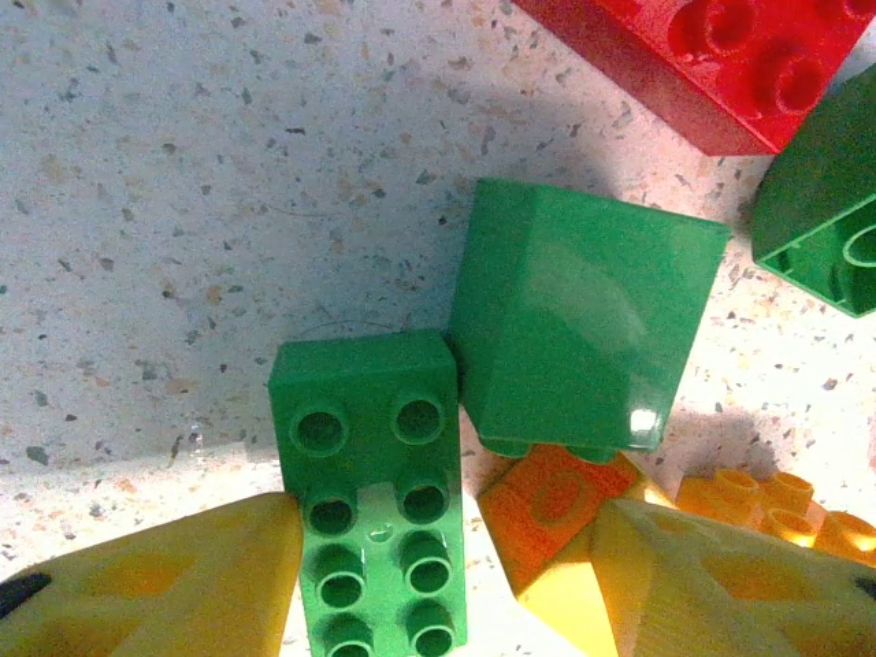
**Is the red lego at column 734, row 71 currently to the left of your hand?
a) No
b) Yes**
a) No

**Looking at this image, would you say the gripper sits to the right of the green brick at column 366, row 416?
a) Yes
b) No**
a) Yes

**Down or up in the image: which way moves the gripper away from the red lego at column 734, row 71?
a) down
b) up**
a) down

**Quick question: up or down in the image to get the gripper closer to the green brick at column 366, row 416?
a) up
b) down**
a) up

